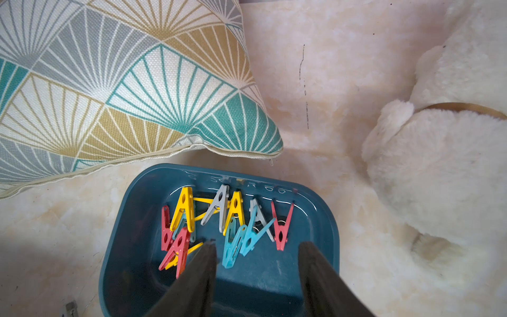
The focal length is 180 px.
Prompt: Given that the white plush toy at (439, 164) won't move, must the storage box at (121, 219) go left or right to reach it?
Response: right

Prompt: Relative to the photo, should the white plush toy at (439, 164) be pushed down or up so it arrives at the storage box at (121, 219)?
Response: down

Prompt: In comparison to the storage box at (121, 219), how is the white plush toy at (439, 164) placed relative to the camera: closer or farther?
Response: closer

